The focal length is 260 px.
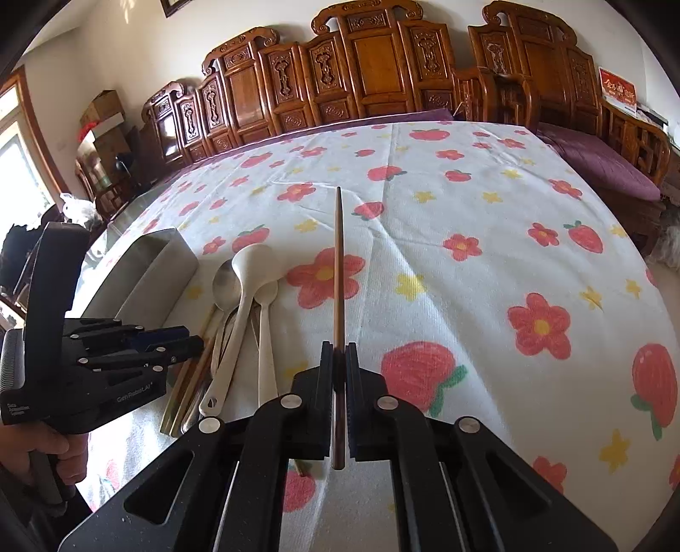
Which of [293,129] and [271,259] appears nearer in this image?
[271,259]

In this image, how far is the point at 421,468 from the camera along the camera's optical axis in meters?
0.047

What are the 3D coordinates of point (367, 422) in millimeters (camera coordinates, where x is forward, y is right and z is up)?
(68, 8, -39)

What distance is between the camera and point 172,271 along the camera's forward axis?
0.817 feet

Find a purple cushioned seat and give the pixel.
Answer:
(595, 161)

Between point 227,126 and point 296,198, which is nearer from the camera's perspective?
point 296,198

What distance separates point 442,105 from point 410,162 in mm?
896

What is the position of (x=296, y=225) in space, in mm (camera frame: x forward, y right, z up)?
(292, -47, 70)

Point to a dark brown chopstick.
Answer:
(338, 263)

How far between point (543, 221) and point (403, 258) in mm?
167

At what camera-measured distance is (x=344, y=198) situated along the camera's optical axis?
30.9 centimetres

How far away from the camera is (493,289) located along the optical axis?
175 mm

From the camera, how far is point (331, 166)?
391mm

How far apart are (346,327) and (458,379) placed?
8.6cm

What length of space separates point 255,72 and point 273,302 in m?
1.414

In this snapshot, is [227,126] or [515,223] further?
[227,126]

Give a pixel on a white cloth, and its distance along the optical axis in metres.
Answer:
(488, 221), 0.225 metres

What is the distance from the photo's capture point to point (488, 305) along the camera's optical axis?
0.548ft

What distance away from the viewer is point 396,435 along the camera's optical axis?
6.0 cm

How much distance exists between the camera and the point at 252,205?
36.3 cm
